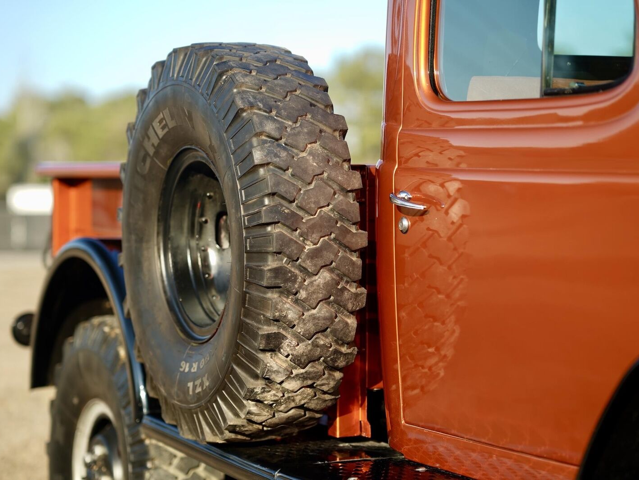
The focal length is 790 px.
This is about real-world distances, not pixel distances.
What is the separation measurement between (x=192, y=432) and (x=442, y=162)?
116 centimetres

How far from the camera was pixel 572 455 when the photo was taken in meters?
1.74

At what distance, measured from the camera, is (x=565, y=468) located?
1754 mm

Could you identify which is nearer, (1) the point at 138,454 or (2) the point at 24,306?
(1) the point at 138,454

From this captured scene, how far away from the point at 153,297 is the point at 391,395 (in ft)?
3.13

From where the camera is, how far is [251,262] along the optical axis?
2.14 m

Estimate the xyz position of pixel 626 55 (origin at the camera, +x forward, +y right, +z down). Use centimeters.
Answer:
(173, 67, -40)

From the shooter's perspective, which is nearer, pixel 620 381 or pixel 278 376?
pixel 620 381

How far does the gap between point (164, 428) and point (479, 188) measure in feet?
4.61

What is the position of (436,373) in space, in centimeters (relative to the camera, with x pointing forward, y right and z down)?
(205, 30, 35)

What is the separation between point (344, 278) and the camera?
7.14 ft

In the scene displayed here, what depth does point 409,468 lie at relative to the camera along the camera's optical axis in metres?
2.12

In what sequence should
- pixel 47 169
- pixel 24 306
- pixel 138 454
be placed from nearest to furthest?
pixel 138 454, pixel 47 169, pixel 24 306

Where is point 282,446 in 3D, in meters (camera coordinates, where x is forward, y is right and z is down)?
(2.41, -0.11, 0.63)

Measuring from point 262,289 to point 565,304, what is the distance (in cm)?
79

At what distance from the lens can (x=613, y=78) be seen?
69.8 inches

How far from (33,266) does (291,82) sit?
18.9m

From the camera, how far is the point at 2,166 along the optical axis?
185ft

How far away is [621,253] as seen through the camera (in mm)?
1640

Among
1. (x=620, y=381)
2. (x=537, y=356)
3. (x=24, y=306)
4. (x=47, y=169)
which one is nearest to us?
(x=620, y=381)

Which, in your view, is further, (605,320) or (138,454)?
(138,454)

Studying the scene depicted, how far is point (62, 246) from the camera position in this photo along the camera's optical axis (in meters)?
3.74

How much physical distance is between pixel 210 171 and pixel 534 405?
136 centimetres
